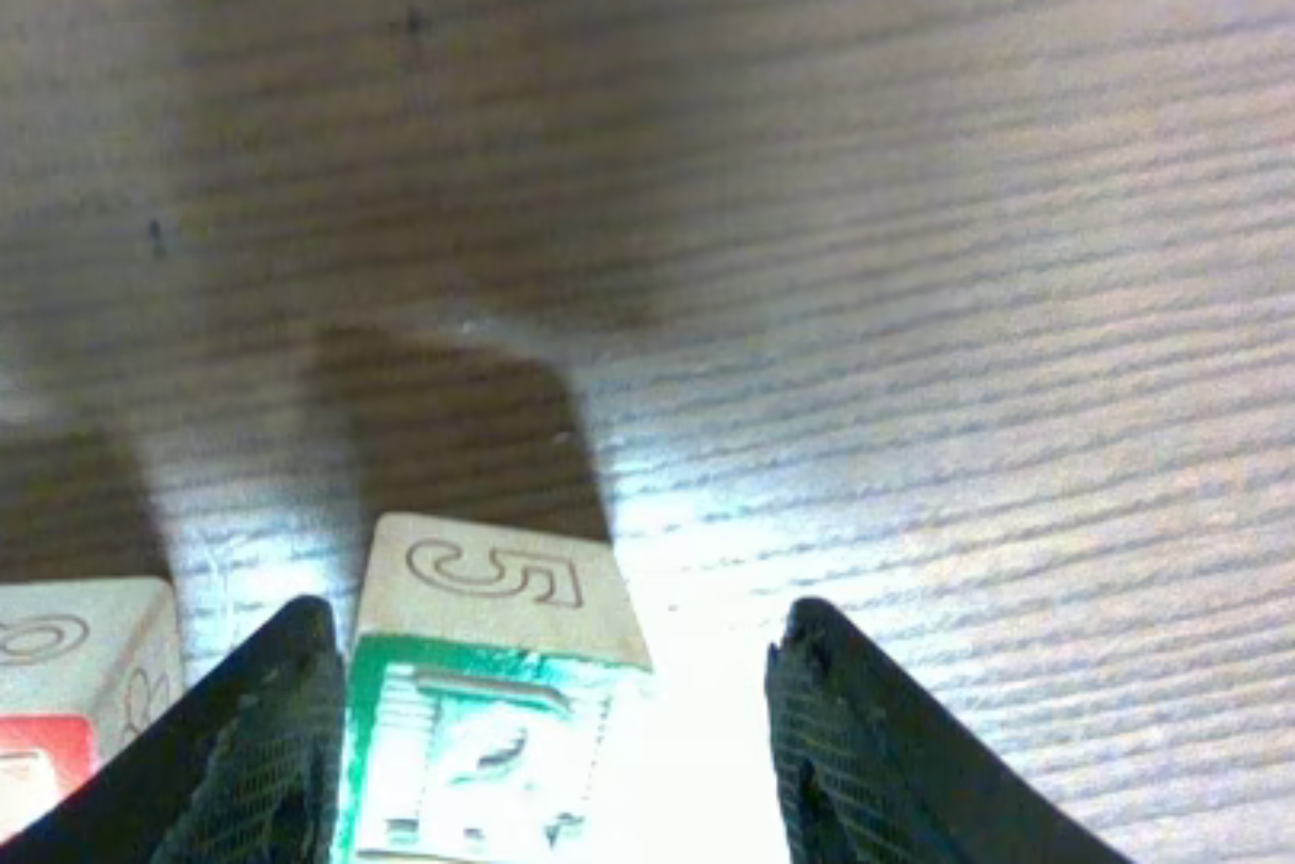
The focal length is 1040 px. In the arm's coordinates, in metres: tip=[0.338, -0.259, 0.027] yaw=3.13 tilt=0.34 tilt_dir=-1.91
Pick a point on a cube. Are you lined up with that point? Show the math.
Cube: pixel (23, 673)
Going straight down, the gripper lands at: (529, 626)
Offset right in the image ≈ -0.051 m
Offset up in the image ≈ -0.006 m
Image right, in the arm's axes = (cos(yaw), sin(yaw)) = (cos(3.13), sin(3.13)) = (-1.000, 0.012)
Image up, in the arm's axes = (-sin(yaw), cos(yaw)) = (-0.012, -1.000)
Move = offset right × image right + offset up × image up = -0.051 × (-1.000, 0.012) + (-0.006) × (-0.012, -1.000) = (0.051, 0.005) m
New position = tip + move = (0.338, -0.259) + (0.051, 0.005) = (0.389, -0.254) m
Length of the move = √(0.051² + 0.005²) = 0.051 m
Lined up (within 0.02 m)? 0.051 ≥ 0.02, so no
